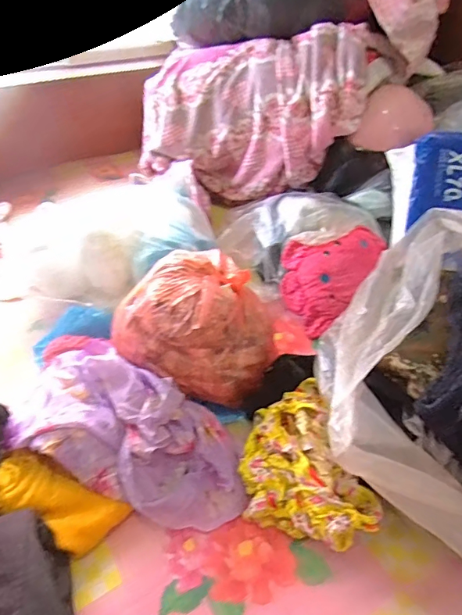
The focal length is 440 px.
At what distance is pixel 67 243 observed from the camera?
104.4 cm

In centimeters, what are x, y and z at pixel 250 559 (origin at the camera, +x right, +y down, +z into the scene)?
(2.9, 37.0, 65.6)

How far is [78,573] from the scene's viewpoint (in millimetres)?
645

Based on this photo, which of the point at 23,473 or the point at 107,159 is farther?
the point at 107,159

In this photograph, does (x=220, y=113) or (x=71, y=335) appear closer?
(x=71, y=335)

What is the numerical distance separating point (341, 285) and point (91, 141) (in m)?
1.47

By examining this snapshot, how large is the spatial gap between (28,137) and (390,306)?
1848 millimetres

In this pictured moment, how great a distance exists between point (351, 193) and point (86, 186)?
2.972 ft

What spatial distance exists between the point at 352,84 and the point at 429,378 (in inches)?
33.50

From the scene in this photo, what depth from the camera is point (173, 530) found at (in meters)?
0.69

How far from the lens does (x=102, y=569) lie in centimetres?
65.2

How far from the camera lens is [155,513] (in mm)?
670

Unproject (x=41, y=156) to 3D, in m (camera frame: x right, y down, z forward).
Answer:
(-0.853, -0.681, 1.985)

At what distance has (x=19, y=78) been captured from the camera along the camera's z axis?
5.358 feet

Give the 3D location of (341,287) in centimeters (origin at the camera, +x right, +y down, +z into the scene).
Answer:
(25.6, -4.7, 103.0)

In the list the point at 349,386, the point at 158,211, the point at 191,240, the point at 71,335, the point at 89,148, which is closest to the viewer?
the point at 349,386

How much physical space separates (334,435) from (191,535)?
372 millimetres

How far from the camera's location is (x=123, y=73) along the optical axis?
1845 millimetres

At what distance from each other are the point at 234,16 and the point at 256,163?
1.315ft

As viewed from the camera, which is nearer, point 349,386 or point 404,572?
point 349,386

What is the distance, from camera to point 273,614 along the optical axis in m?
0.61

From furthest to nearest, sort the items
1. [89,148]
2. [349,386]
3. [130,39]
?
1. [89,148]
2. [130,39]
3. [349,386]

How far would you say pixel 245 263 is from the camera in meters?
1.20
